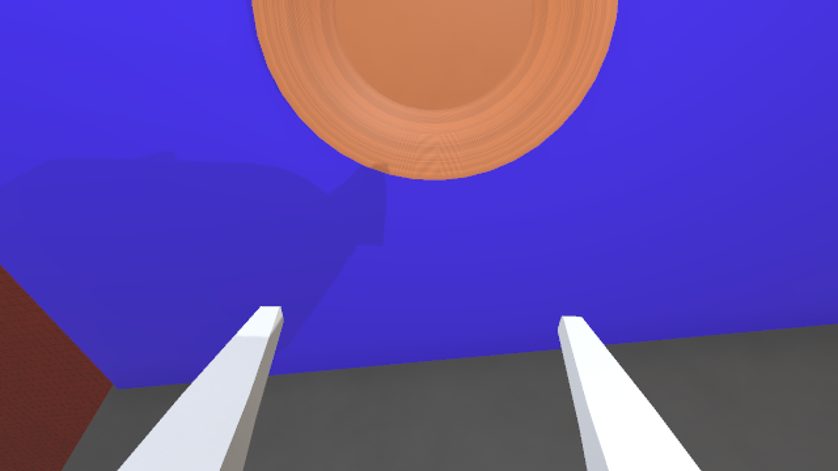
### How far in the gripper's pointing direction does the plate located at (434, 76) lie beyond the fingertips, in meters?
0.254 meters

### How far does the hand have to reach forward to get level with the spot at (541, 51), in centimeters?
24.9 centimeters

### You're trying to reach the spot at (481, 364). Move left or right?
Right

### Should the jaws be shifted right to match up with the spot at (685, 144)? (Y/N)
Y

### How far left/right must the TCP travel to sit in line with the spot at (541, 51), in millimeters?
76 millimeters right

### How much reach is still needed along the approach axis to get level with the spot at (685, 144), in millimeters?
255 millimeters

